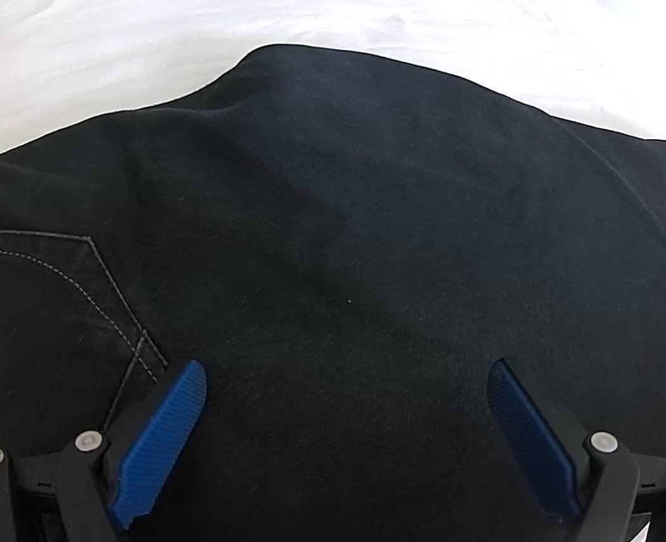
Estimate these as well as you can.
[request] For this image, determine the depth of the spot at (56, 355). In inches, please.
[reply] 5
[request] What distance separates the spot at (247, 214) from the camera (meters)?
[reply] 0.15
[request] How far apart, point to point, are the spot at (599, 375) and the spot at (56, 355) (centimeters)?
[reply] 23
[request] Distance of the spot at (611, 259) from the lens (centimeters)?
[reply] 18
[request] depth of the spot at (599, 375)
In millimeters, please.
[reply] 147
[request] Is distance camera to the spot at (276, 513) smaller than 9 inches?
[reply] Yes.
